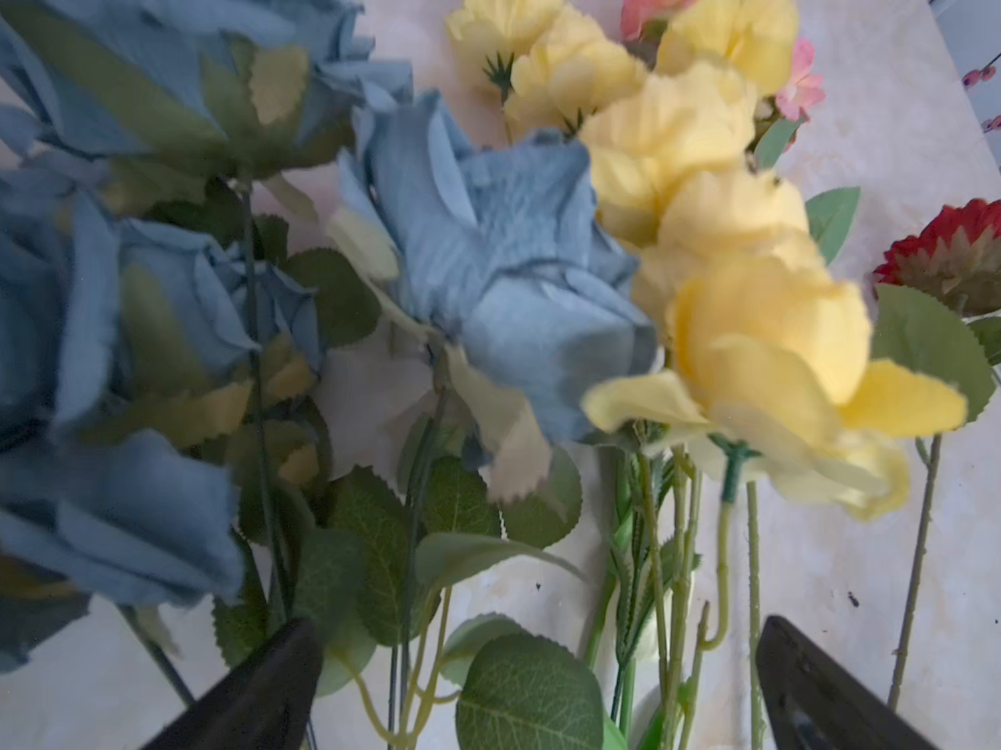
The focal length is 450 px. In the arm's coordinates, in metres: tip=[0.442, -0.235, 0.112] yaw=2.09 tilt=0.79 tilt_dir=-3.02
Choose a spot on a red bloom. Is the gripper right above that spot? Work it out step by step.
Red bloom: pixel (984, 257)
Spot straight below the gripper: (452, 580)
Error right in the picture: about 0.309 m
Error up in the picture: about 0.168 m
Picture right, in the arm's axes = (cos(yaw), sin(yaw)) = (cos(2.09), sin(2.09)) = (-0.496, 0.868)
Picture up, in the arm's axes = (-sin(yaw), cos(yaw)) = (-0.868, -0.496)
Move = error right * picture right + error up * picture up = 0.309 * (-0.496, 0.868) + 0.168 * (-0.868, -0.496) = (-0.299, 0.185) m
Goal = tip + move = (0.442, -0.235) + (-0.299, 0.185) = (0.143, -0.050) m
Distance to move = sqrt((-0.299)^2 + 0.185^2) = 0.352 m
Lined up (within 0.02 m)? 0.352 >= 0.02, so no
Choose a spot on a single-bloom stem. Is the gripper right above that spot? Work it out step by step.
Single-bloom stem: pixel (900, 668)
Spot straight below the gripper: (452, 580)
Error right in the picture: about 0.265 m
Error up in the picture: about -0.060 m
Picture right, in the arm's axes = (cos(yaw), sin(yaw)) = (cos(2.09), sin(2.09)) = (-0.496, 0.868)
Picture up, in the arm's axes = (-sin(yaw), cos(yaw)) = (-0.868, -0.496)
Move = error right * picture right + error up * picture up = 0.265 * (-0.496, 0.868) + (-0.060) * (-0.868, -0.496) = (-0.079, 0.260) m
Goal = tip + move = (0.442, -0.235) + (-0.079, 0.260) = (0.363, 0.025) m
Distance to move = sqrt((-0.079)^2 + 0.260^2) = 0.272 m
Lined up (within 0.02 m)? 0.272 >= 0.02, so no
